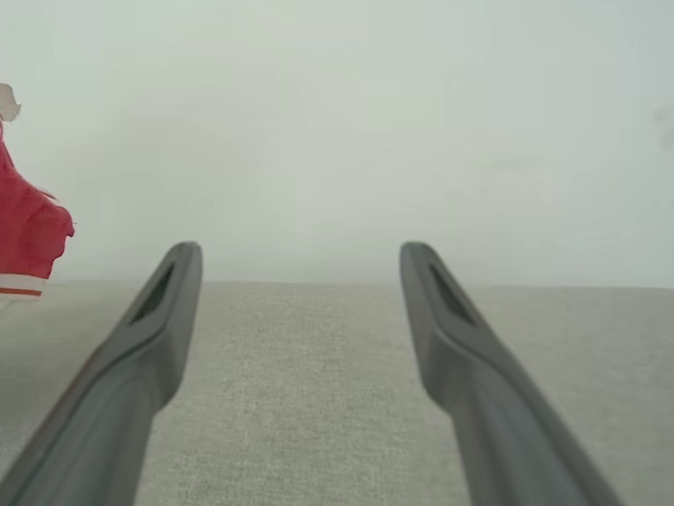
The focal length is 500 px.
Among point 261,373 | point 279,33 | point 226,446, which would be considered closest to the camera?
point 226,446

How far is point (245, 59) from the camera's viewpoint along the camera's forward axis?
1.768ft

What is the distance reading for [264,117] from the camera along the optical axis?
0.564m

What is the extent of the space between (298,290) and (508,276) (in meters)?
0.307

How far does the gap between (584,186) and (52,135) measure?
646 mm

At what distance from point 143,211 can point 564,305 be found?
1.607 feet

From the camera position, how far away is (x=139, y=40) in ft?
1.750

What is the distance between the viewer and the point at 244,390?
0.314 m

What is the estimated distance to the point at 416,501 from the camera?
0.808 ft

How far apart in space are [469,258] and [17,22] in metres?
0.612

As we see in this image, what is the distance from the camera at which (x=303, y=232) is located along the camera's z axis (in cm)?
62.2

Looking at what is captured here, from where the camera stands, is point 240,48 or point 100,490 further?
point 240,48

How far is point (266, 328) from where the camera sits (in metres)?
0.383

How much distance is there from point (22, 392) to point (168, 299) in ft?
0.974

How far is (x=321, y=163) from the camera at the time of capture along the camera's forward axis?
58.4 cm

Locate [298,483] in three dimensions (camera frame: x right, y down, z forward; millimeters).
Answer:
(-20, 116, 253)

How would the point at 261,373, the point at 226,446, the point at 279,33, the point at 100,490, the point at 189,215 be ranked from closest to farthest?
1. the point at 100,490
2. the point at 226,446
3. the point at 261,373
4. the point at 279,33
5. the point at 189,215

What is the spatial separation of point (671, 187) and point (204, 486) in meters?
0.590

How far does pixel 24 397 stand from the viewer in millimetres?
308

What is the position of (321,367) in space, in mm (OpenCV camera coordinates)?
(-11, 77, 338)

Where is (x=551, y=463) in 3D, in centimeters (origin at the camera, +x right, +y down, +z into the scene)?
(2.7, 2.6, 6.4)

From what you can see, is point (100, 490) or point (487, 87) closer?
point (100, 490)
